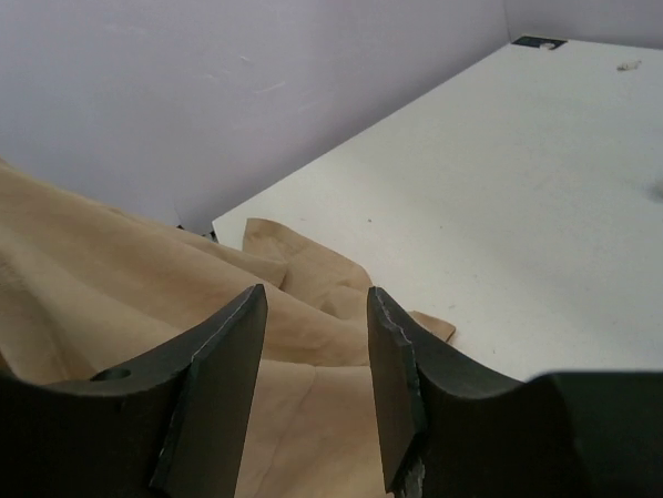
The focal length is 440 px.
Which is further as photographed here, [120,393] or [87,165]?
[87,165]

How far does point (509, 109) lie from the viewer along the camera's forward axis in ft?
2.169

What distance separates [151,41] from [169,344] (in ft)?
2.246

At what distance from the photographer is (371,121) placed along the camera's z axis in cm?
84.2

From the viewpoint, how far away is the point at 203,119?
2.382ft

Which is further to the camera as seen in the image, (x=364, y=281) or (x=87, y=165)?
(x=87, y=165)

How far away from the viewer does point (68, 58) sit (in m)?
0.614

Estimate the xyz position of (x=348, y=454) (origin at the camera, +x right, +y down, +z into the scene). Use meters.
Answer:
(0.014, 0.163, 0.343)

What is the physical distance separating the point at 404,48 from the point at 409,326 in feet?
2.622

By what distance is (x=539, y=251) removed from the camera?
0.443 m

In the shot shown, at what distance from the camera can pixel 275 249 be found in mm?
625

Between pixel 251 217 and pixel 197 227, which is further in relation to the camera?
pixel 197 227

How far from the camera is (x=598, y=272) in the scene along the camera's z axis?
398mm

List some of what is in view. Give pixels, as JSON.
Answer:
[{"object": "t-shirt", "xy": [113, 298]}]

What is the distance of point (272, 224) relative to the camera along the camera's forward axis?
669mm

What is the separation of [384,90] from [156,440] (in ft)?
2.745

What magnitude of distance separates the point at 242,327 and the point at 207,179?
708 mm

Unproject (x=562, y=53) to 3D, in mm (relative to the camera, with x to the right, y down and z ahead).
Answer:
(389, -329, 722)
